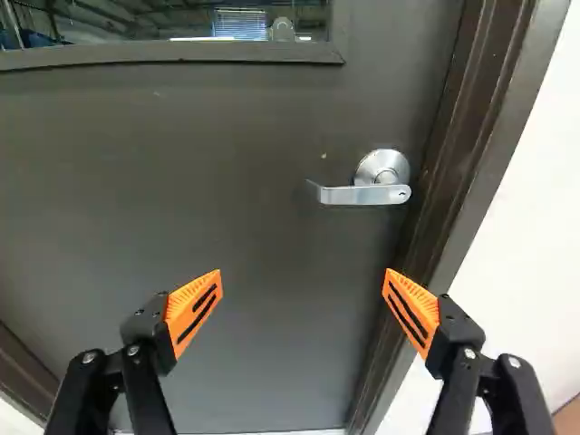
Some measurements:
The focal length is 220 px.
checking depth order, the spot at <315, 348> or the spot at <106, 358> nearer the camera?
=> the spot at <106, 358>
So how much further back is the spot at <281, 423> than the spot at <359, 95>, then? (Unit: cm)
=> Something like 45.8 centimeters.
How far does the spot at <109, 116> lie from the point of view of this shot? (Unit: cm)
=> About 29.3 centimeters from the camera.
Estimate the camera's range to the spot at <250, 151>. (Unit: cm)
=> Close to 32.1 centimeters.
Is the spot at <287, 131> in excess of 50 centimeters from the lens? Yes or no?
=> no
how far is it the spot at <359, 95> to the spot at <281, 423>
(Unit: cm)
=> My estimate is 99.2 centimeters.
